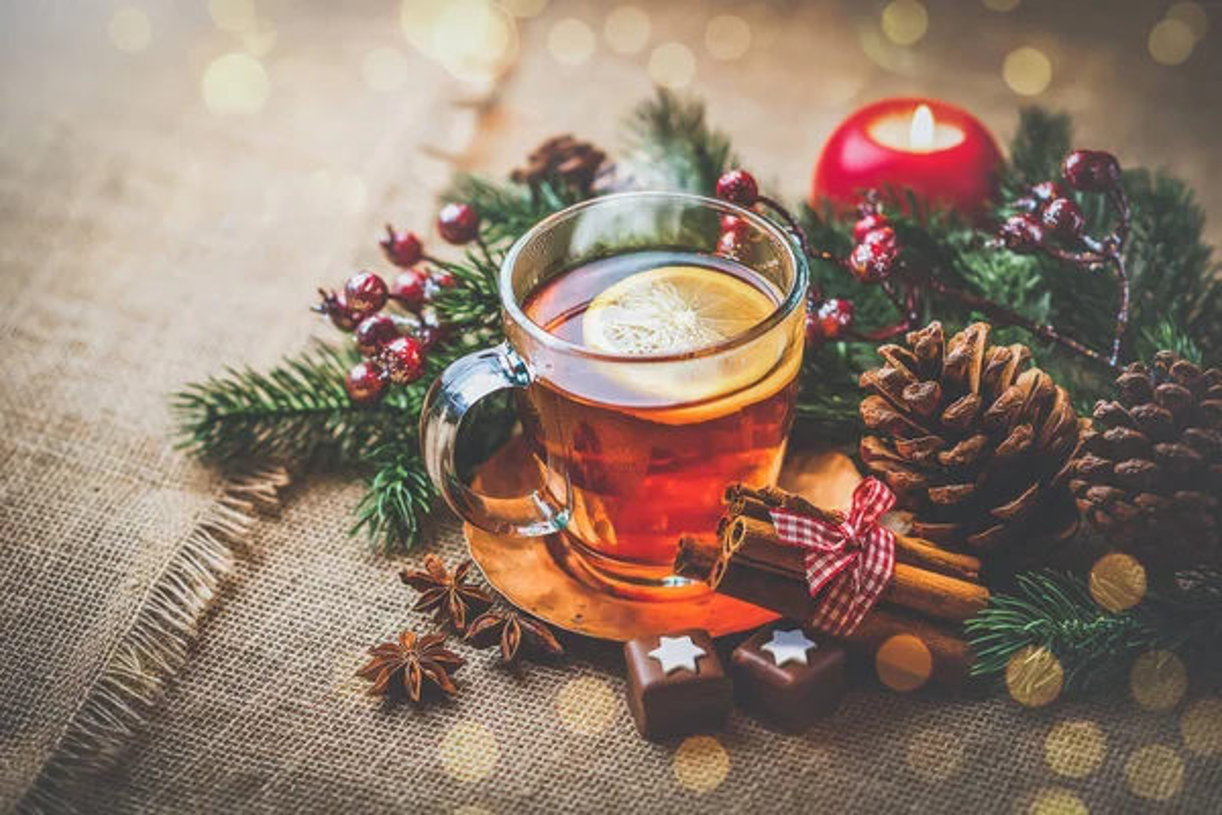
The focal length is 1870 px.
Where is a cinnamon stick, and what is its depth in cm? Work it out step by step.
Pixel: (805, 608)
Edges: (677, 557), (970, 663)
Size in pixels = sqrt((970 - 677)**2 + (663 - 557)**2) = 312 px
Real size ~ 8.1 cm
Distance from the camera = focal length * real size / size in pixels = 1870 * 8.1 / 312 = 48.5 cm
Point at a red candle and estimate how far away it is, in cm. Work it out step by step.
Pixel: (911, 155)
Edges: (819, 157), (1001, 157)
Size in pixels = 1001 - 819 = 182 px
Real size ~ 6.0 cm
Distance from the camera = focal length * real size / size in pixels = 1870 * 6.0 / 182 = 61.6 cm
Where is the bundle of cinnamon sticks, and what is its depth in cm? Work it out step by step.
Pixel: (785, 577)
Edges: (683, 536), (968, 618)
Size in pixels = sqrt((968 - 683)**2 + (618 - 536)**2) = 297 px
Real size ~ 7.7 cm
Distance from the camera = focal length * real size / size in pixels = 1870 * 7.7 / 297 = 48.5 cm
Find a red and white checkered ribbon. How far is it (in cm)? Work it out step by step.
Pixel: (844, 557)
Edges: (836, 634), (862, 481)
Size in pixels = sqrt((862 - 836)**2 + (634 - 481)**2) = 155 px
Real size ~ 4.0 cm
Distance from the camera = focal length * real size / size in pixels = 1870 * 4.0 / 155 = 48.3 cm
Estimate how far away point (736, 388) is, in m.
0.484
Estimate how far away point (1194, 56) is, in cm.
77.8
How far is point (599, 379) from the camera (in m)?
0.482
